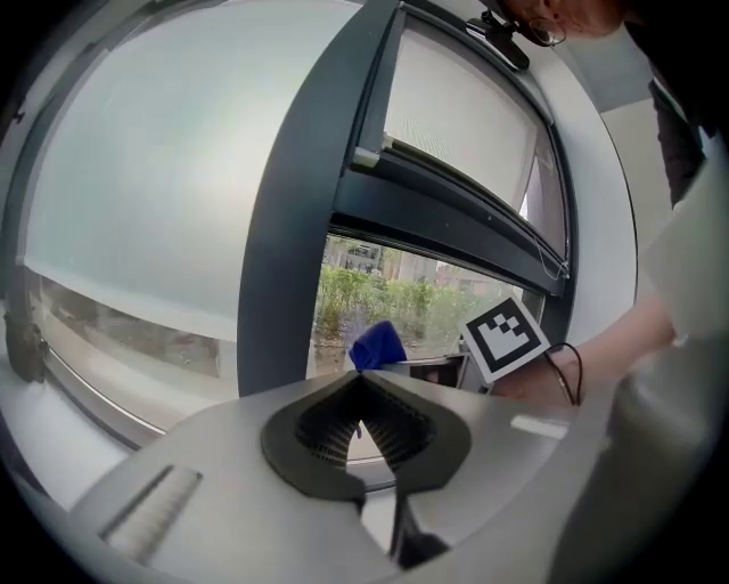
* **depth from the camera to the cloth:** 21.4 centimetres
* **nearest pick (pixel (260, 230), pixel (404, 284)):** pixel (260, 230)
